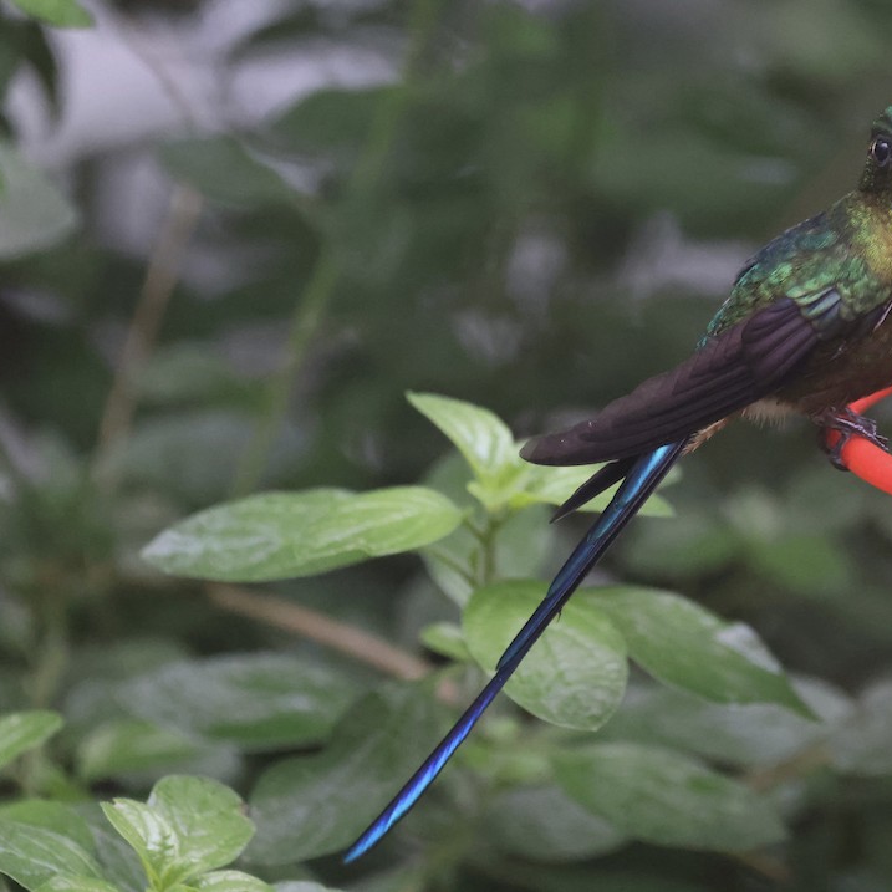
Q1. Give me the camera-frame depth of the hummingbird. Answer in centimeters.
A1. Depth: 42.4 cm.

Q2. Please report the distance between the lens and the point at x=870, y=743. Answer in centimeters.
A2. Looks like 54.8 cm.

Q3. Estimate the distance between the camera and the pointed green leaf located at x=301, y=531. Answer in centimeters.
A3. Looks like 42.5 cm.

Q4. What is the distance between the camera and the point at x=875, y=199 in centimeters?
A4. It's roughly 45.0 cm from the lens.

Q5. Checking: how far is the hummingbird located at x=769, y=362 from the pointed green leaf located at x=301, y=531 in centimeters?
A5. Looks like 9.0 cm.

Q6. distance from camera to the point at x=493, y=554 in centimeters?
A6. Its depth is about 45.1 cm.

